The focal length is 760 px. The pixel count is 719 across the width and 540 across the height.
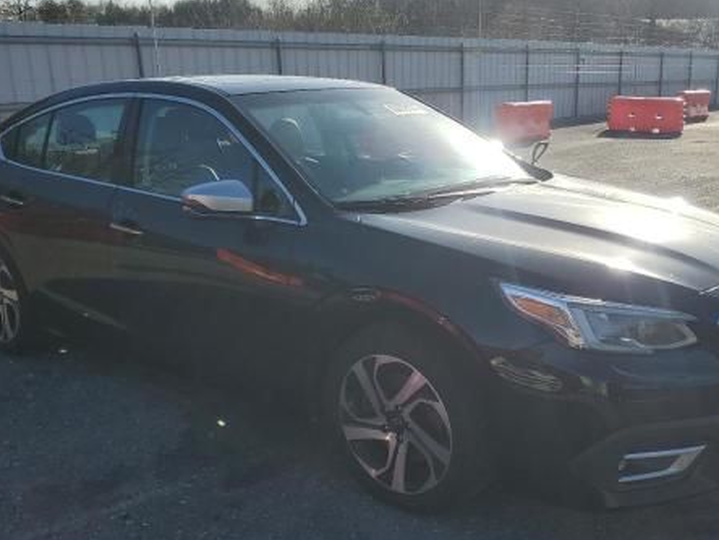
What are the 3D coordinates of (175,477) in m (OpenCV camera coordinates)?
(-0.78, 0.88, 3.19)

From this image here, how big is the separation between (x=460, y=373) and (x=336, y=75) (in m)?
16.8

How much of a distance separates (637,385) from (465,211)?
1074 millimetres

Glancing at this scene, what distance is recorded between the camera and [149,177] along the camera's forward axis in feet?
11.9

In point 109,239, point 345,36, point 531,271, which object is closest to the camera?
point 531,271

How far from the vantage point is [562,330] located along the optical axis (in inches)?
94.9

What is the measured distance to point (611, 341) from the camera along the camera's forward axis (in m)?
2.39

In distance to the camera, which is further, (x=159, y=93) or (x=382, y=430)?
(x=159, y=93)

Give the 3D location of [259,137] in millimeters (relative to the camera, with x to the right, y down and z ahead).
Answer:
(-426, -567, 3276)

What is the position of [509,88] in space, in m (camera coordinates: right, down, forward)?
(4.72, -5.70, 24.00)

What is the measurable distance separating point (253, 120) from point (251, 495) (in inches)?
62.6

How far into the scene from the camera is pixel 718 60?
121 ft

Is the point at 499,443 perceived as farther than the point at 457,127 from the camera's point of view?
No

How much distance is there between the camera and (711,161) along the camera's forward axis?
13.8 meters

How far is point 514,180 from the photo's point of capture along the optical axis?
12.2 ft

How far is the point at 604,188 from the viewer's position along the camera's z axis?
149 inches

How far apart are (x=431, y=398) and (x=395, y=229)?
2.13 feet

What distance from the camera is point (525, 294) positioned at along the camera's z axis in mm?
2486

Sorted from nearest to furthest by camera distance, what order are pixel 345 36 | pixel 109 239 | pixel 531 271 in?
pixel 531 271
pixel 109 239
pixel 345 36

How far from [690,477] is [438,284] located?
3.41ft

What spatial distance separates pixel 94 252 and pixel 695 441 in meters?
2.89

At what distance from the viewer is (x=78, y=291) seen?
4.00 m

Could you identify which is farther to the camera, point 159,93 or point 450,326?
point 159,93
